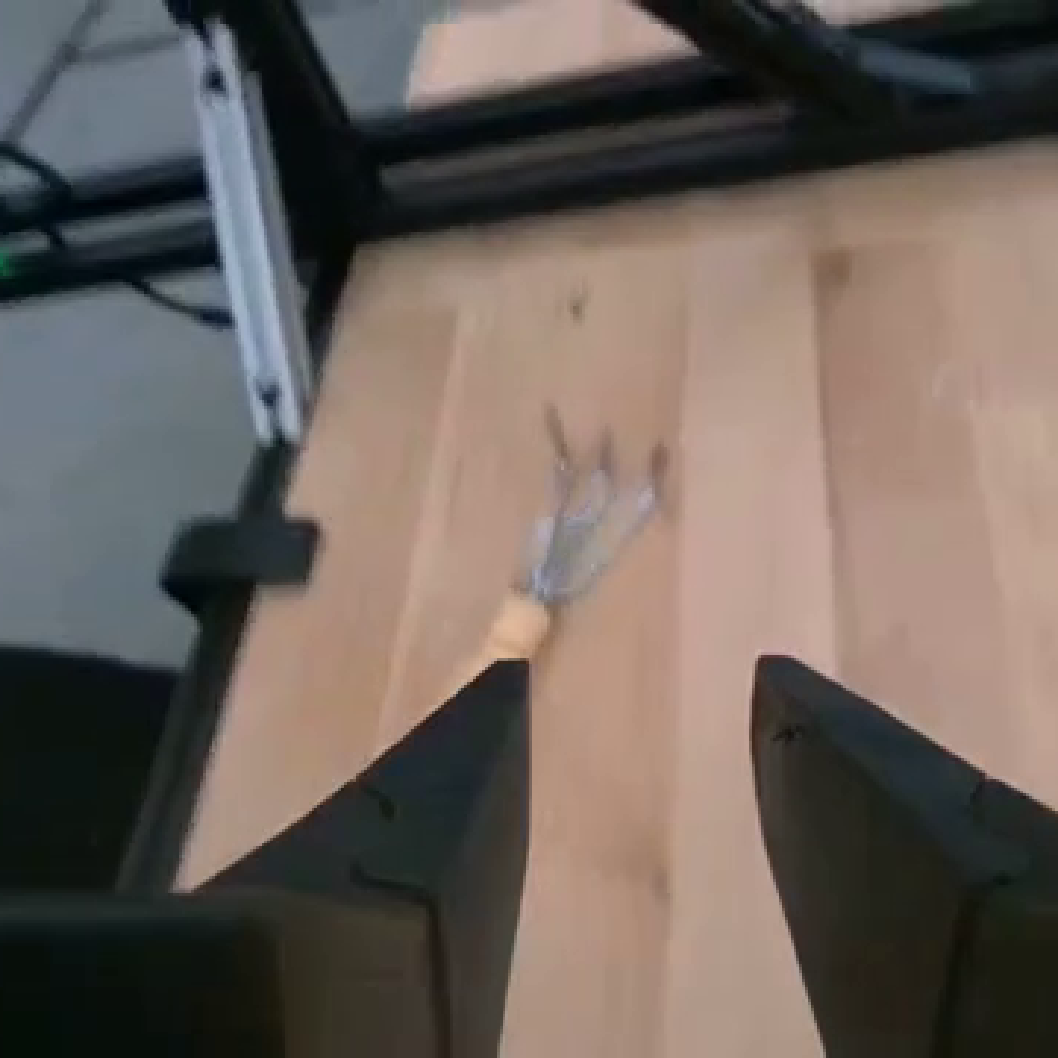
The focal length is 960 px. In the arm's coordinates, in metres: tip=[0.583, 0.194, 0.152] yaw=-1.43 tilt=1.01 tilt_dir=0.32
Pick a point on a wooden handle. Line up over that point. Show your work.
Wooden handle: at (524, 618)
Where the gripper would land: (779, 971)
Offset right in the image ≈ -0.063 m
Offset up in the image ≈ 0.103 m
Image right, in the arm's axes = (cos(yaw), sin(yaw)) = (cos(-1.43), sin(-1.43)) = (0.140, -0.990)
Image up, in the arm's axes = (-sin(yaw), cos(yaw)) = (0.990, 0.140)
Move = offset right * image right + offset up * image up = -0.063 * (0.140, -0.990) + 0.103 * (0.990, 0.140) = (0.093, 0.077) m
New position = tip + move = (0.583, 0.194) + (0.093, 0.077) = (0.676, 0.271) m
Distance to move = sqrt(0.093^2 + 0.077^2) = 0.121 m
Lined up before the move (within 0.02 m)? 0.121 >= 0.02, so no
